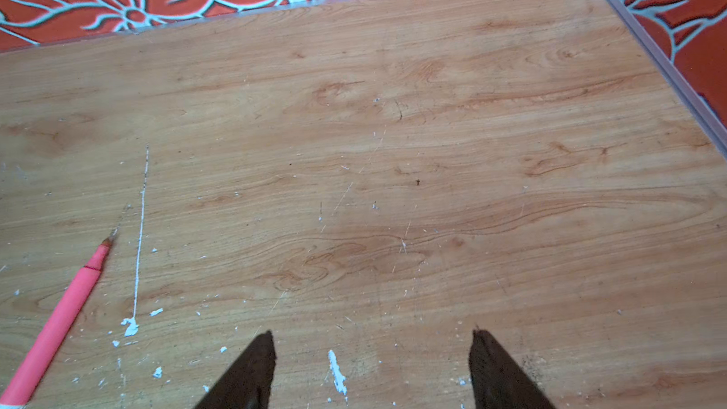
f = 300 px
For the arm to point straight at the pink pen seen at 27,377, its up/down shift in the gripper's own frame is 14.1 cm down.
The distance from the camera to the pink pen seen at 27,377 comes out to 22.6 cm.
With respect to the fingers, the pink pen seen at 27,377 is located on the left.
